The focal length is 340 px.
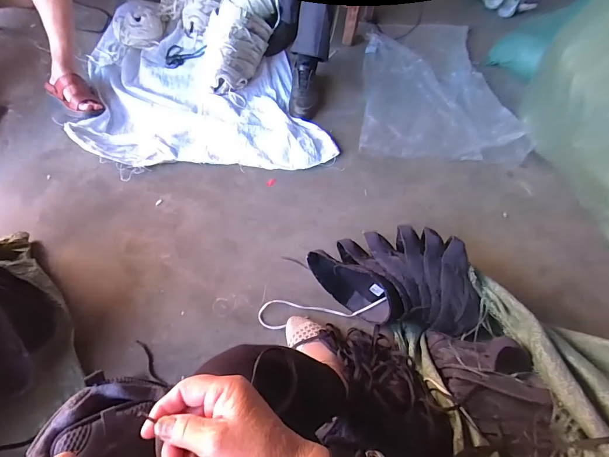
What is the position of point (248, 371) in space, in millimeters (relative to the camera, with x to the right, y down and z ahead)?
(-57, 147, 348)

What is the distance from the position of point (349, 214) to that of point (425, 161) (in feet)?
1.100

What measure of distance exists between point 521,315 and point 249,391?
1.994 ft

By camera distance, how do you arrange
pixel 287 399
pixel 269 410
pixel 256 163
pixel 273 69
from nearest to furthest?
pixel 269 410 < pixel 287 399 < pixel 256 163 < pixel 273 69

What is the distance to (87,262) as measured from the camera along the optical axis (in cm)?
85.9

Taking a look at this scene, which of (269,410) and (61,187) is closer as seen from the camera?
(269,410)

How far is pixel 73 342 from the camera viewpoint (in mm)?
736

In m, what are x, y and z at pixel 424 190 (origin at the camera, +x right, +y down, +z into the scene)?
(0.375, -0.120, 1.057)

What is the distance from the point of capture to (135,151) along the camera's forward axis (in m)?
1.048

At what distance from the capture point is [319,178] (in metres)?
1.051

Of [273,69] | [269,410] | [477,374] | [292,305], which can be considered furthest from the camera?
[273,69]

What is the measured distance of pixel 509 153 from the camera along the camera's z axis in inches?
44.06

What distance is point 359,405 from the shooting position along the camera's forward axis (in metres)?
0.628

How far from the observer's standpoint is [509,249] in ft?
3.301

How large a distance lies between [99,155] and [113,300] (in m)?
0.459

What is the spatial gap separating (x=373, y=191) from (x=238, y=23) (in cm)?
78.0

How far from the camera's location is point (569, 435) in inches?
22.60

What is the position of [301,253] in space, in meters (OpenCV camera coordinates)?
(-0.007, 0.066, 0.882)

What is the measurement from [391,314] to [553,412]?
0.315m

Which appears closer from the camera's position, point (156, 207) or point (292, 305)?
point (292, 305)

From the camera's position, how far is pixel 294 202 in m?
0.992

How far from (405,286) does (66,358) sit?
28.68 inches
